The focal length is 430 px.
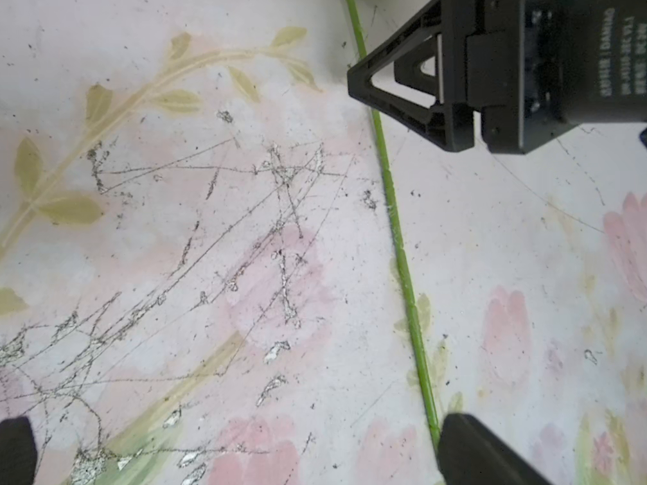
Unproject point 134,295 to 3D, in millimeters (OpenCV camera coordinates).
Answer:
(-96, 25, 208)

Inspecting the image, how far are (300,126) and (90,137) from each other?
0.126 m

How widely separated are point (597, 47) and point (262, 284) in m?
0.180

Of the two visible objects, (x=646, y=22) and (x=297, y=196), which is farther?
(x=297, y=196)

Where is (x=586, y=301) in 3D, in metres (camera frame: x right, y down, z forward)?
(0.216, 0.044, 0.429)

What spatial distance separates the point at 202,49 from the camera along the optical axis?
0.233 m

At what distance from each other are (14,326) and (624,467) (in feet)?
1.584

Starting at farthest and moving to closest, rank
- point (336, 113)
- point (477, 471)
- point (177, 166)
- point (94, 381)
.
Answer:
1. point (336, 113)
2. point (177, 166)
3. point (94, 381)
4. point (477, 471)

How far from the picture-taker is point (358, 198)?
0.293 meters

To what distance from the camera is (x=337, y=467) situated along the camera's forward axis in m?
0.275

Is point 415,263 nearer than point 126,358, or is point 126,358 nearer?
point 126,358

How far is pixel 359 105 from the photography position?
0.297 meters

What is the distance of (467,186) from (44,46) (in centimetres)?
29.9

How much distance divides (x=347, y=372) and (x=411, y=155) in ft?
0.482

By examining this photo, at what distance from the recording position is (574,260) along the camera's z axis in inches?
16.66

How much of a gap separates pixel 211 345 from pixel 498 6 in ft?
0.647

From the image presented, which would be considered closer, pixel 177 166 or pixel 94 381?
pixel 94 381

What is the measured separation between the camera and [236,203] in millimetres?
242

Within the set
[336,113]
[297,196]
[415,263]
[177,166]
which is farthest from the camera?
[415,263]

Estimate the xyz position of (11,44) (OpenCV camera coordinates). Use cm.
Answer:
(-14.9, -8.9, 17.5)

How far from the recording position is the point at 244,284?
244 mm

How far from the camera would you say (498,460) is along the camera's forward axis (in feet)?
0.295

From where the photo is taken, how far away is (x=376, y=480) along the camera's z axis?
0.290m
